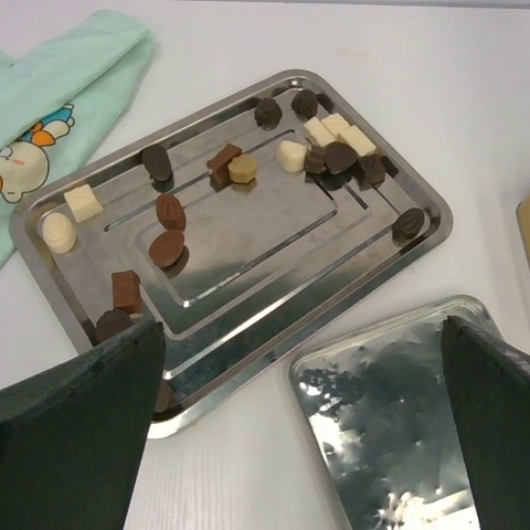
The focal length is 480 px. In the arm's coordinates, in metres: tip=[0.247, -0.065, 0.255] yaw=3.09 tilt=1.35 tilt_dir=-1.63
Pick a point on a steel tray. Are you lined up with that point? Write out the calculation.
Steel tray: at (274, 232)
Going straight down, the gripper lands at: (285, 434)
Gap right in the picture ~ -0.013 m
Gap up in the picture ~ 0.180 m
Picture right, in the arm's axes = (cos(yaw), sin(yaw)) = (cos(3.09), sin(3.09)) = (-0.999, 0.052)
Picture up, in the arm's axes = (-sin(yaw), cos(yaw)) = (-0.052, -0.999)
Move = gap right * picture right + gap up * picture up = -0.013 * (-0.999, 0.052) + 0.180 * (-0.052, -0.999) = (0.004, -0.180) m
New position = tip + move = (0.247, -0.065) + (0.004, -0.180) = (0.251, -0.245) m
Distance to move = sqrt(0.004**2 + (-0.180)**2) = 0.180 m
Lined up (within 0.02 m)? 0.180 >= 0.02, so no
